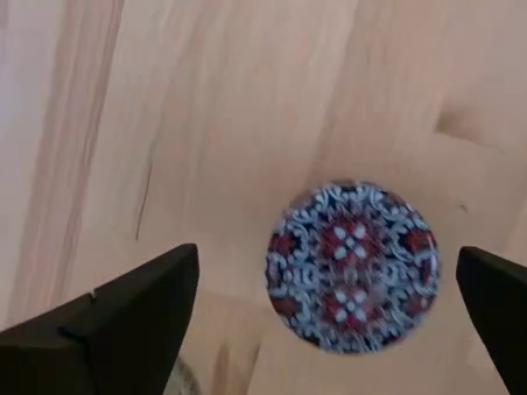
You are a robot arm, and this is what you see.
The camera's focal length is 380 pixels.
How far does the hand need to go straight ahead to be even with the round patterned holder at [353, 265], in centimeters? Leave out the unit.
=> 1.4
